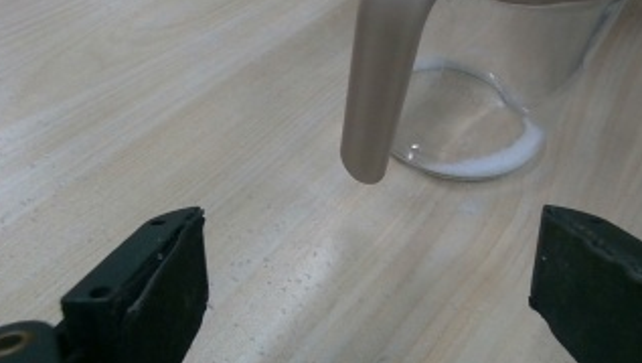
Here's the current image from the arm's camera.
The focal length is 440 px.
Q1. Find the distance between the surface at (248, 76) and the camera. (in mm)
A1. 215

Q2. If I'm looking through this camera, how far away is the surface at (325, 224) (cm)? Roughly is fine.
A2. 16

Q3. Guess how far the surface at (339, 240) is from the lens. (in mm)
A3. 160

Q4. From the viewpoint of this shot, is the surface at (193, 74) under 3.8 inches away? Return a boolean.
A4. false

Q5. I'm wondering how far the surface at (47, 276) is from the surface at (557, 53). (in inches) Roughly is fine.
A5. 7

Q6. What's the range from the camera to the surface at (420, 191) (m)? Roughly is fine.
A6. 0.17

